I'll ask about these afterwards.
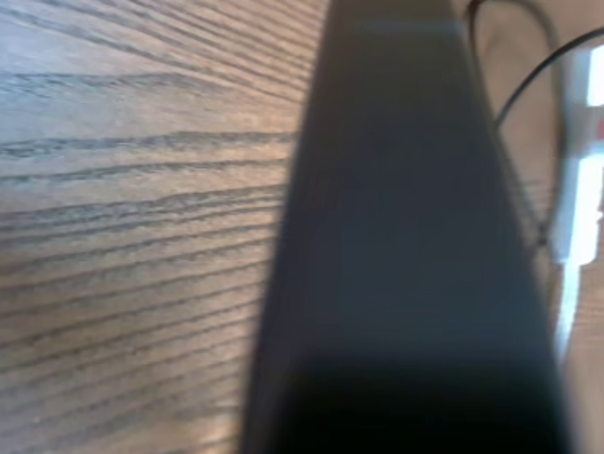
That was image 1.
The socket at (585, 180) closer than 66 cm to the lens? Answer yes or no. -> yes
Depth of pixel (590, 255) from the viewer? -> Roughly 49.8 cm.
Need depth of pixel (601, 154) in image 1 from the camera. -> It's 45.0 cm away.
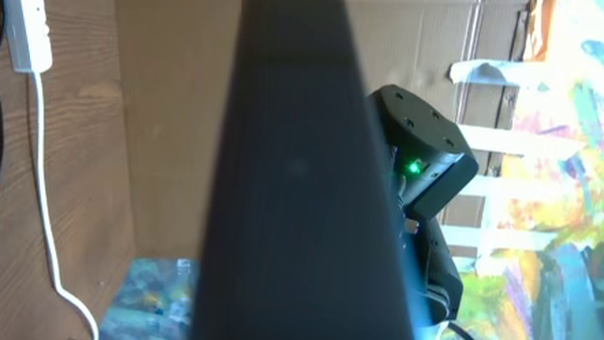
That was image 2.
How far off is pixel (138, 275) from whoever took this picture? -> Around 107.4 cm.
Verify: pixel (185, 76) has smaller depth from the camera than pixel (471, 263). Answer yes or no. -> yes
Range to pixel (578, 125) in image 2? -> That's 109.1 cm.
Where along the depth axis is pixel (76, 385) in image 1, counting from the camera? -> The depth is 16.3 cm.
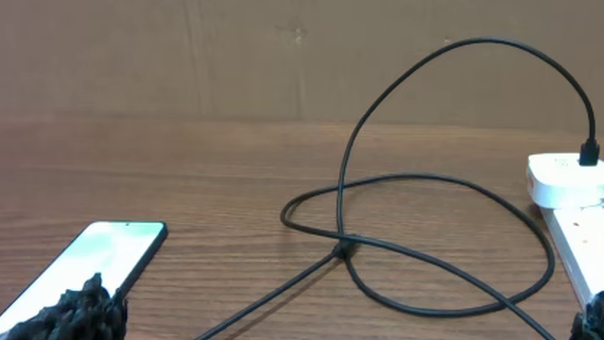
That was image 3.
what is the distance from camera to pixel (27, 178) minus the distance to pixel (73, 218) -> It's 8.4 cm deeper.
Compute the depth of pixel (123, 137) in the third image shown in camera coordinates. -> The camera is 65.8 cm from pixel (123, 137) in the third image shown.
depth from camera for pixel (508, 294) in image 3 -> Somewhere near 33.7 cm.
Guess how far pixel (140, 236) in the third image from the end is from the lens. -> 17.4 cm from the camera.
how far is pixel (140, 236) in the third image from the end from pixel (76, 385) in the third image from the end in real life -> Close to 4.9 cm.
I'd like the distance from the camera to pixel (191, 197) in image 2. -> The camera is 101.4 cm from pixel (191, 197) in image 2.
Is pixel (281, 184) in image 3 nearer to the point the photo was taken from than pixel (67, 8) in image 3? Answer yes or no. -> yes
